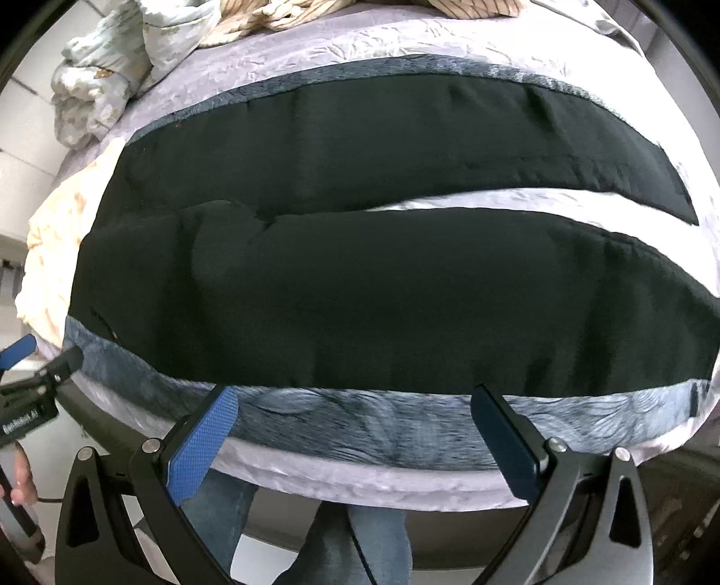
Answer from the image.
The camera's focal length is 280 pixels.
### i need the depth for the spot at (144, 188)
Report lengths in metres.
Estimated at 0.231 m.

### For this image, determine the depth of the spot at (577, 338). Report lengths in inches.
Estimated at 5.6 in.

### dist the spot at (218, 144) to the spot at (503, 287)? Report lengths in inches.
Estimated: 11.4 in.

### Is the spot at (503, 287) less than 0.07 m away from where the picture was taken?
no

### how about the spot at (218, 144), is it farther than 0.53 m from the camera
no

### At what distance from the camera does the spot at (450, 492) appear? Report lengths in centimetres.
About 16.6 cm.

